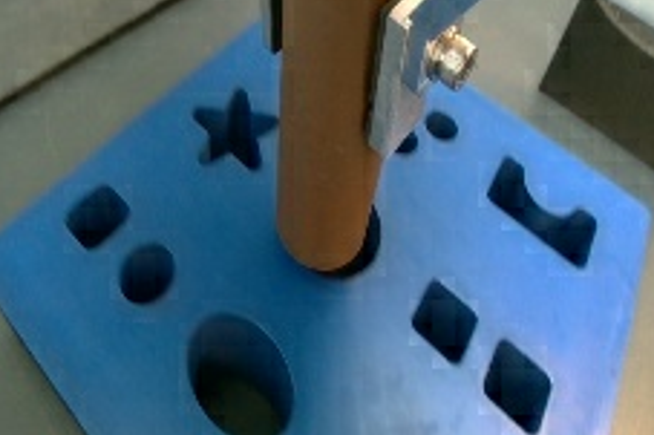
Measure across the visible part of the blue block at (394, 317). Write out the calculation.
True span ≈ 26.5 cm
Edges: (0, 235), (620, 365)
Span in pixels = √((620 - 0)² + (365 - 235)²) = 633 px
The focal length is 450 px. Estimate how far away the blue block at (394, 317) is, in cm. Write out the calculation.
Distance = focal length × true span / span in pixels = 450 × 26.5 / 633 = 18.8 cm
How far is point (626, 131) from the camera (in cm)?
32.9
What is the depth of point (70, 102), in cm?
30.3
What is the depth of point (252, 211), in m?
0.209
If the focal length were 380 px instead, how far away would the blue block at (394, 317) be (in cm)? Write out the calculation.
Distance = focal length × true span / span in pixels = 380 × 26.5 / 633 = 15.9 cm
